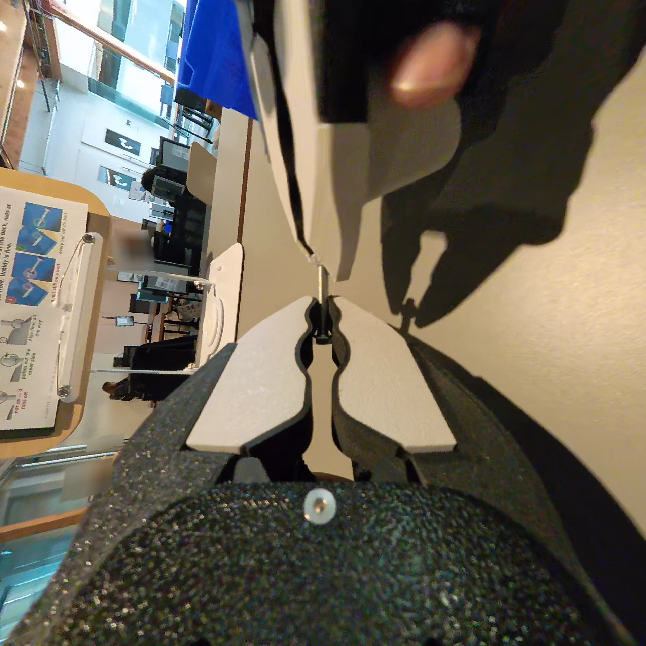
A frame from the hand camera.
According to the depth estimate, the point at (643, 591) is 7.8 centimeters from the camera.
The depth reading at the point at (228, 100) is 29.4 centimeters.
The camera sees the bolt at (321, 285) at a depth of 11.9 centimeters.
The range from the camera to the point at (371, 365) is 8.8 centimeters.
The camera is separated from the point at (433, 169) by 9.7 centimeters.
